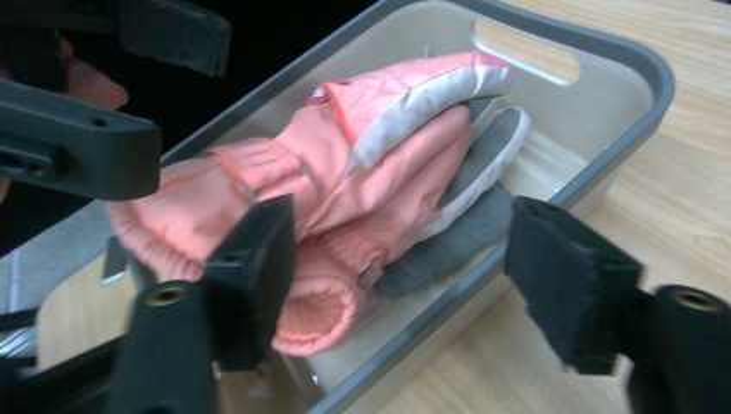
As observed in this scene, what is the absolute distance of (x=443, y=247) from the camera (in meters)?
0.234

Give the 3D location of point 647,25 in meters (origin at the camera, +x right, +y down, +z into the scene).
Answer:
(0.231, -0.148, 0.304)

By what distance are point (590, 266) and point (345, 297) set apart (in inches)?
4.28

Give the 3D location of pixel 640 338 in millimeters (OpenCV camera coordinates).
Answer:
(48, 23, 65)

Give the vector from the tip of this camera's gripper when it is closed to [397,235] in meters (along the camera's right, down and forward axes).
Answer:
(0.007, 0.008, 0.072)

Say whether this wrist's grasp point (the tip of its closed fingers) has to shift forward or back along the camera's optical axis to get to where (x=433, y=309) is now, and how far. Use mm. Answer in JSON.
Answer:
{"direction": "forward", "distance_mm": 29}

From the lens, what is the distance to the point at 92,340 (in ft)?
0.956

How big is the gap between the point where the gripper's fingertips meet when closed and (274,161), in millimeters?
59

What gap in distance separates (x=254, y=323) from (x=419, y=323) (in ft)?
0.277

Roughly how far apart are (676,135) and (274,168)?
0.866 feet

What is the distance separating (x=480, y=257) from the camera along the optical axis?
0.233 metres

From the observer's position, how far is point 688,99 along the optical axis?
0.258 meters

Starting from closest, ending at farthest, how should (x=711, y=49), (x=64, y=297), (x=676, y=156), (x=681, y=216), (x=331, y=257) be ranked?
(x=331, y=257) < (x=681, y=216) < (x=676, y=156) < (x=711, y=49) < (x=64, y=297)

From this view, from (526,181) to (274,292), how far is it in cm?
22.0

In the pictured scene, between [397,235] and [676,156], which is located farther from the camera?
[676,156]

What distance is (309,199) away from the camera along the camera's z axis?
0.144 metres

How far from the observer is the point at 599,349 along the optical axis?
0.235 feet

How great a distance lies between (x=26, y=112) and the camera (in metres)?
0.080

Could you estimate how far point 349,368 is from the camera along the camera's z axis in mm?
224

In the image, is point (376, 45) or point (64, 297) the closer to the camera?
point (376, 45)

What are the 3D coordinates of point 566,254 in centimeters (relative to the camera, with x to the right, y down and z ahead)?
(4.0, 1.0, 7.4)

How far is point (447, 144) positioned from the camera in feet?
0.620

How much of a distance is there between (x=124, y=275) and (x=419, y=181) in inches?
10.93

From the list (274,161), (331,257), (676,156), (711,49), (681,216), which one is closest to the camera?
(274,161)

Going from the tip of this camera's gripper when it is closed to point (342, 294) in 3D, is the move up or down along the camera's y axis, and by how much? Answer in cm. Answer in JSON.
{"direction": "down", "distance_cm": 3.1}

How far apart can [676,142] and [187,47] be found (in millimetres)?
293

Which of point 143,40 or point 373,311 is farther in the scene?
point 373,311
